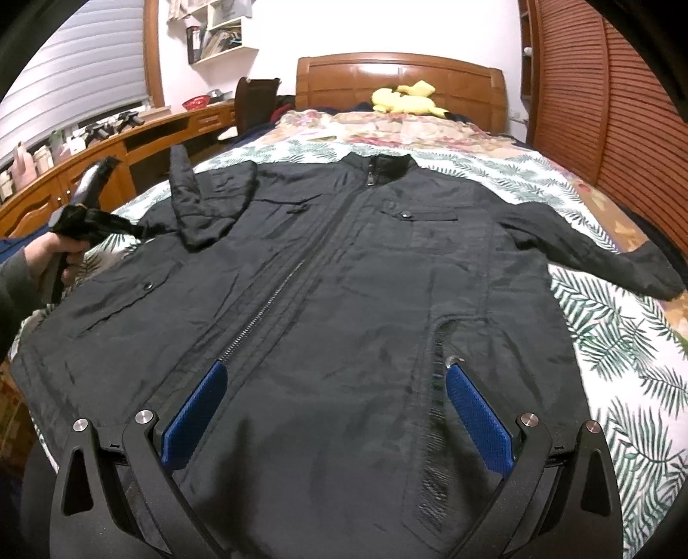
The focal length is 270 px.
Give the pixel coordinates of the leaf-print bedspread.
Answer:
[623, 344]

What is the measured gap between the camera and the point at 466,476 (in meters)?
0.10

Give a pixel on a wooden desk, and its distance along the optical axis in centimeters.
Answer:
(123, 179), 88.7 centimeters

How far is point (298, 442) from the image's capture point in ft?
0.40

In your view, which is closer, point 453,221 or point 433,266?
point 433,266

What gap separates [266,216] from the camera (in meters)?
0.38

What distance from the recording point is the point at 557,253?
0.25 m

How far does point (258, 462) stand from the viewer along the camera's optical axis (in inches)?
4.32

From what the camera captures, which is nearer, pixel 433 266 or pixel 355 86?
pixel 433 266

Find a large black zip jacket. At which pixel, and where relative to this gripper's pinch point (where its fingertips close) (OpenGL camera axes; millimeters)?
(344,310), offset (6, 17, -84)

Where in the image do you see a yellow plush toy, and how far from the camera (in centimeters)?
(404, 100), 127.6 centimeters

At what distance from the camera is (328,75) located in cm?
142.8

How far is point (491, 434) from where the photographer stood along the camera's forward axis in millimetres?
65

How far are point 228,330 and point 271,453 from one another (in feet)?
0.36

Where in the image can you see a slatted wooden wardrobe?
(602, 107)

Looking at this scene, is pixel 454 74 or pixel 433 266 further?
pixel 454 74

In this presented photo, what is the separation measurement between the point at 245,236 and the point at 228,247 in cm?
3.3

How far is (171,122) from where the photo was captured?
111.5cm

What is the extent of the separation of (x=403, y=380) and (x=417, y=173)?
44.0 cm

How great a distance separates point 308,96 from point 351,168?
1.52 meters

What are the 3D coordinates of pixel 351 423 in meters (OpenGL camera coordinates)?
(0.009, -0.075, -0.130)

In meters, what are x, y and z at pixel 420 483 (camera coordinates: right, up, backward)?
(0.041, -0.095, -0.096)
